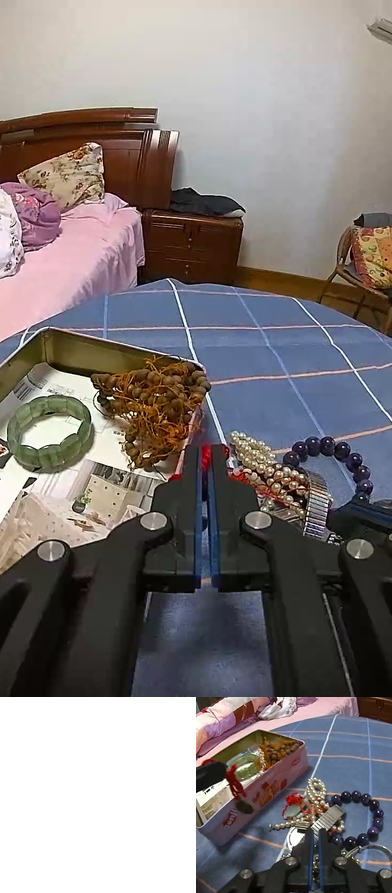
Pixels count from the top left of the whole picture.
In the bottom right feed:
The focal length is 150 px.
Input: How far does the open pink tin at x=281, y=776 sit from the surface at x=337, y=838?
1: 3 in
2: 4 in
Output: 2
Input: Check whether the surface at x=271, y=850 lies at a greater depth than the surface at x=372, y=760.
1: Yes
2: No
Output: 2
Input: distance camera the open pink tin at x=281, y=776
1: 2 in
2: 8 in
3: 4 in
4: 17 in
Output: 2
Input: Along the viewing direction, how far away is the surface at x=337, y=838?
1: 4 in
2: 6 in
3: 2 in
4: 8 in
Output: 2
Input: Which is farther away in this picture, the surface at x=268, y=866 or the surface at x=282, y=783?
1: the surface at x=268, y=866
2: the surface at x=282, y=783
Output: 2
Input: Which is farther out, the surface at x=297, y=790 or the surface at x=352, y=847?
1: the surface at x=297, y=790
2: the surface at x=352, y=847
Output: 1
